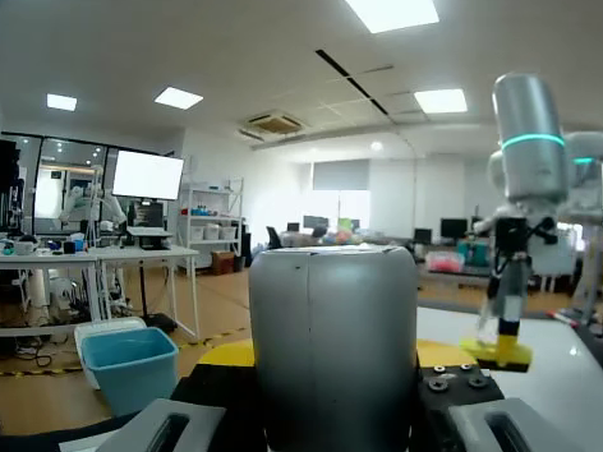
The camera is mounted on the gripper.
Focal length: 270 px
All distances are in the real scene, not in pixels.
**Question:** Quick check: how far is the spot at column 192, row 316 from the spot at column 159, row 270?
**Answer:** 2.25 meters

**Question:** What depth does the camera see the spot at column 164, row 118 at?
**Answer:** 3.95 meters

**Question:** Need to know how much deeper the spot at column 159, row 270 is than the spot at column 235, row 30.
**Answer:** 2.34 meters

**Question:** What's the range from the camera to the spot at column 192, row 316?
**Answer:** 2.48 meters

